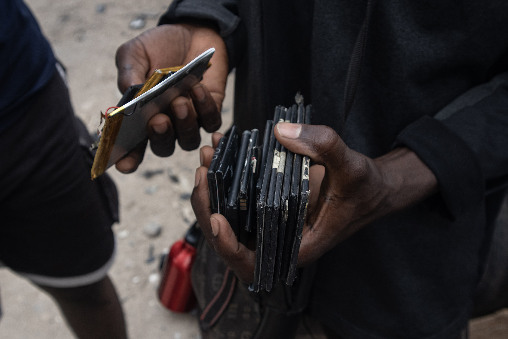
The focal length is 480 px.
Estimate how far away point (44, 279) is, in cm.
54.8
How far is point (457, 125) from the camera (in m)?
0.39
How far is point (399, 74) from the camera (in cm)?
38.6
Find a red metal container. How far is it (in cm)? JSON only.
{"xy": [179, 274], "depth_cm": 67.9}
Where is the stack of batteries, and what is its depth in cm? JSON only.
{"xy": [263, 195], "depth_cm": 29.1}
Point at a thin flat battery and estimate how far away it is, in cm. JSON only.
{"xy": [262, 206], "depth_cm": 28.6}
